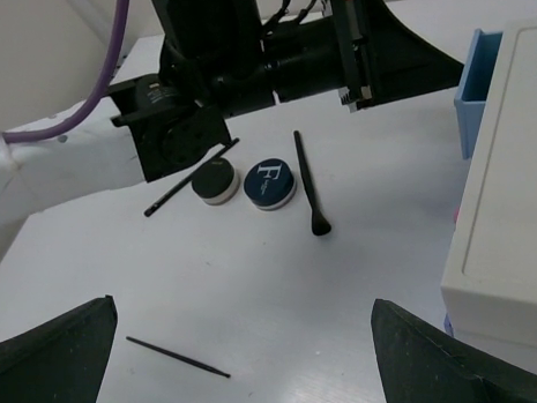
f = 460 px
front-most of the thin black stick, the black brush - the black brush
3D distance between the black brush at (308,189) and the black compact at (216,183) - 0.131 meters
true width of the blue-topped compact at (269,185) - 0.063 meters
the blue-topped compact at (269,185) ↔ the thin black stick at (183,185) distance - 0.165 meters
